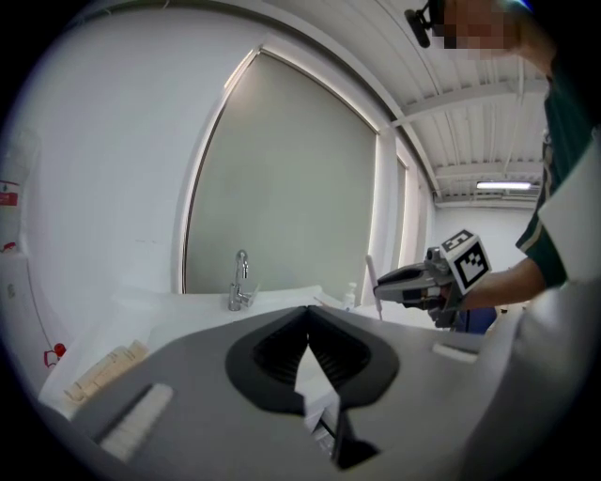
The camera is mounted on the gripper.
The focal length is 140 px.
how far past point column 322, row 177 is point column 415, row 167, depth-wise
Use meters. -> 0.95 metres
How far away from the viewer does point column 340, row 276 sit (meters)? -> 1.18 metres
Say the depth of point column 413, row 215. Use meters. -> 2.01 metres
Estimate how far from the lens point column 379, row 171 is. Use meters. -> 1.45 metres
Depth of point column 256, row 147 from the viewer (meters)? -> 0.71 metres
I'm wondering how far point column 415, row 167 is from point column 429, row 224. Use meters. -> 1.42 metres
